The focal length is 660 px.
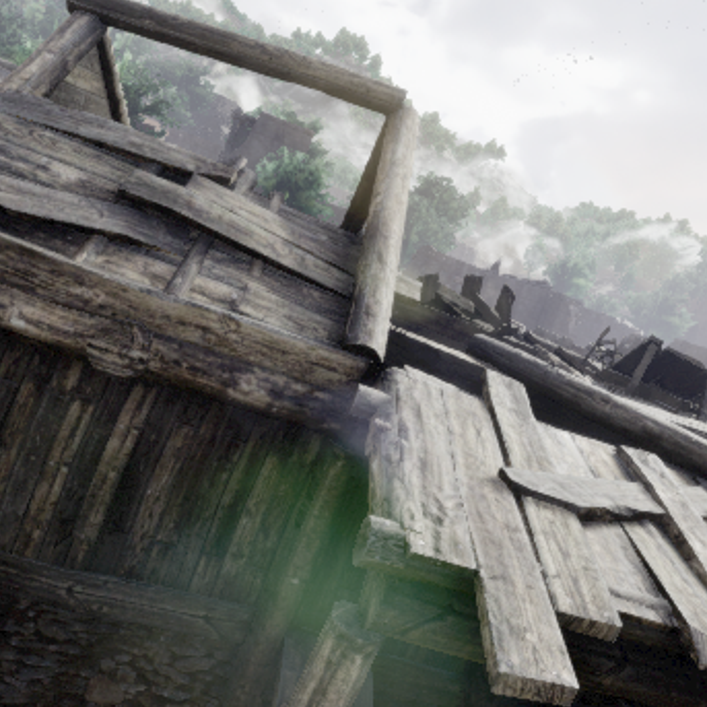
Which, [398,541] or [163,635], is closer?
[398,541]

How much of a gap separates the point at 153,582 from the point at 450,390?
3.59m

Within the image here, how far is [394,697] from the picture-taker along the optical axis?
7265mm

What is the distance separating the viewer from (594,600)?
14.3 ft

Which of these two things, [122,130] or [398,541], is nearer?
[398,541]

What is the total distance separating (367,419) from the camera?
6006mm

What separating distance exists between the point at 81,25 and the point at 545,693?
9.91 m

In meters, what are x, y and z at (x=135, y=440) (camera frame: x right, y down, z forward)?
(-2.08, 0.83, 6.48)

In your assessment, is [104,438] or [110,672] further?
[110,672]

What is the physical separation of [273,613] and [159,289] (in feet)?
11.5

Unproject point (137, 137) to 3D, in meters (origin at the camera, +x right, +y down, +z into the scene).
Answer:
(-2.48, -2.50, 7.74)

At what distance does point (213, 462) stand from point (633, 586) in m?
3.98

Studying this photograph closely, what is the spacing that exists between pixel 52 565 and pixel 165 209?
3724 mm

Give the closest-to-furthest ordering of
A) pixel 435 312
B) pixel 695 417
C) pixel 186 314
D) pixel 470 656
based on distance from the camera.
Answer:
pixel 470 656
pixel 186 314
pixel 695 417
pixel 435 312

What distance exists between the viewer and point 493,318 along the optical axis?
13.2 meters

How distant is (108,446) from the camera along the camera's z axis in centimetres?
646

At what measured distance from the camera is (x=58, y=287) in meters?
6.17

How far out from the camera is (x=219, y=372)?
6.32 metres

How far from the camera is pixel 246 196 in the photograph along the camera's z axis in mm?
7987

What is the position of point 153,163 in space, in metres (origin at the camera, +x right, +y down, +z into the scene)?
(-2.25, -2.16, 7.63)

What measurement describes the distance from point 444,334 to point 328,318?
6.58 metres

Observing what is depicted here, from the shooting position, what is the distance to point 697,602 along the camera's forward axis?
470 cm

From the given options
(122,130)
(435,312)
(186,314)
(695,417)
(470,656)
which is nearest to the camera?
(470,656)
